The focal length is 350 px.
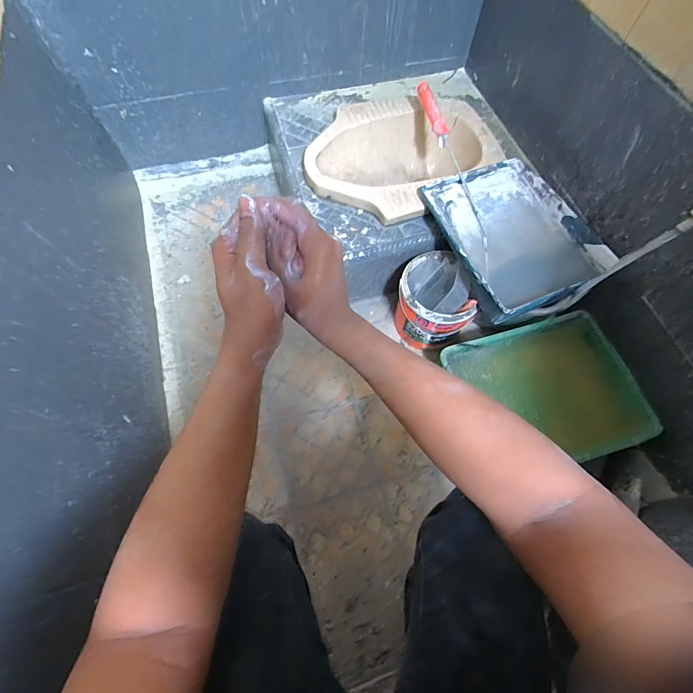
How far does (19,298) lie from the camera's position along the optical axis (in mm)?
454

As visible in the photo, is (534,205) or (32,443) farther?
(534,205)

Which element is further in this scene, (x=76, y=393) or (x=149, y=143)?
(x=149, y=143)

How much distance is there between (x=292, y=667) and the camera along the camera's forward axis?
0.34m

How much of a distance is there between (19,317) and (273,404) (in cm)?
52.8

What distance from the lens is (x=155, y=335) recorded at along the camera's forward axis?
2.970 feet

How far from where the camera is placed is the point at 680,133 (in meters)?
0.59

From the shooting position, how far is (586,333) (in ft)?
2.73

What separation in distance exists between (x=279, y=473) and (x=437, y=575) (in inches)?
21.00

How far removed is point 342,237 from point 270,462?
562 mm

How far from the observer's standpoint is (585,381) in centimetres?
87.0

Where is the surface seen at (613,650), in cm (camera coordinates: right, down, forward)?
(17.2, 19.6, 22.4)

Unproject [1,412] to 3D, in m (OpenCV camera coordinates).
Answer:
(-0.382, 0.073, 0.384)

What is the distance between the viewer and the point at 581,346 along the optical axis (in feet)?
2.79

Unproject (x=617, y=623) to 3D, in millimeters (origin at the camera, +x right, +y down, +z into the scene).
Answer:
(174, 178, 223)

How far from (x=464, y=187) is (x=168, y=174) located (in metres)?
0.91

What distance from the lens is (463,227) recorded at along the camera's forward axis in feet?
2.54

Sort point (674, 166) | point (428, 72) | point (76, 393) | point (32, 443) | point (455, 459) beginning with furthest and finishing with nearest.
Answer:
point (428, 72) → point (674, 166) → point (76, 393) → point (32, 443) → point (455, 459)

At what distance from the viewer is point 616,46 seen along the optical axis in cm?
64.6

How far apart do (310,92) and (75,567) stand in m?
1.19

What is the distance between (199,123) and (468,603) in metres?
1.24

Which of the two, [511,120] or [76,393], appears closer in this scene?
[76,393]

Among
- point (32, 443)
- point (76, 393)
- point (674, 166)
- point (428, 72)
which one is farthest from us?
point (428, 72)
